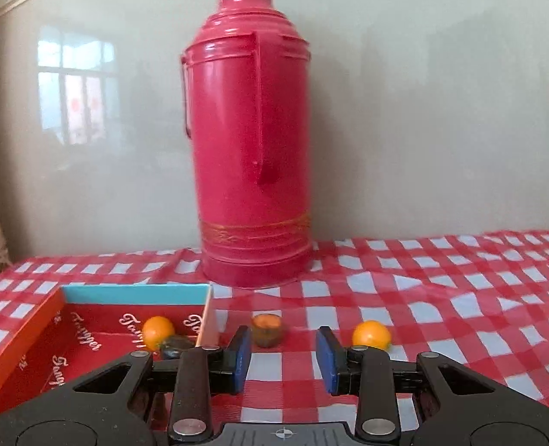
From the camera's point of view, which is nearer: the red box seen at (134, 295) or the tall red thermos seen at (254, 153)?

The red box.

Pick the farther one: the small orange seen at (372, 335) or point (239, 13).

Point (239, 13).

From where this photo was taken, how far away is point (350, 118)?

Roughly 466 mm.

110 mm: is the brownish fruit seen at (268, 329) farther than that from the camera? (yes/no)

Yes.

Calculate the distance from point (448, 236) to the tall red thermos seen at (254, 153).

Roughly 370 mm.

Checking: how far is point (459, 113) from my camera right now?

Roughly 454 mm.

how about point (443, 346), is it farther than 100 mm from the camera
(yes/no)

Yes.

